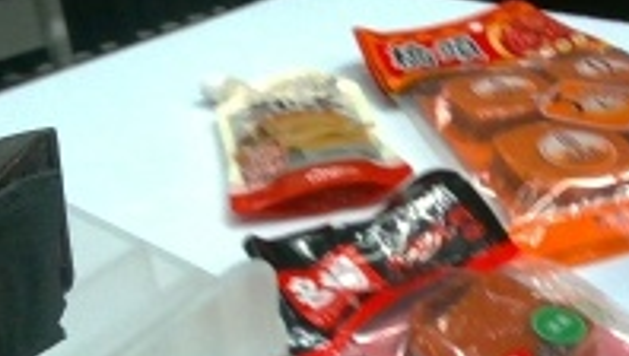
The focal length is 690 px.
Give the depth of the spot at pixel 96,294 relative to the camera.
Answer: about 24.9 cm
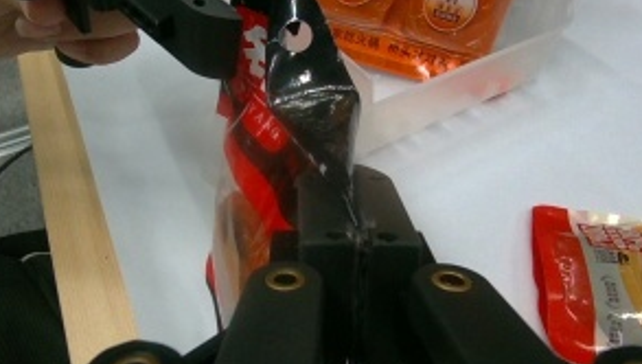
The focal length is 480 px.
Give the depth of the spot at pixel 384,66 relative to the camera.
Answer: about 35.8 cm
